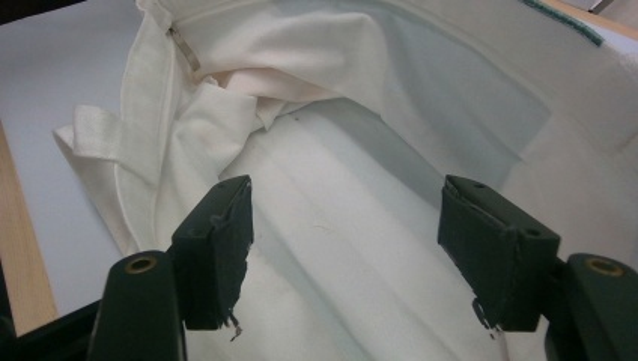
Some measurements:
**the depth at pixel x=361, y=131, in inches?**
About 10.0 inches

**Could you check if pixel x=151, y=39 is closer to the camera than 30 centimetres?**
Yes

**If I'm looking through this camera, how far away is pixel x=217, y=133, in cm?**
About 22.2 centimetres

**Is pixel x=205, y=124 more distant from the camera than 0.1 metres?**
Yes

